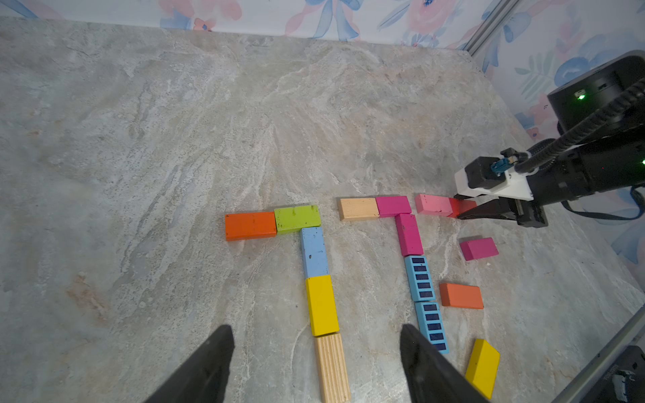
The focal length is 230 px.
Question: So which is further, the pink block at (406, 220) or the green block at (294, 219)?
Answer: The pink block.

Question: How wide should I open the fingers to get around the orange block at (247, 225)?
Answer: 3.1 centimeters.

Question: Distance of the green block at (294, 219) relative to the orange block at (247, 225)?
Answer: 6.0 centimeters.

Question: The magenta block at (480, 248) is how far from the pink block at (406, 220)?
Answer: 13.7 centimeters.

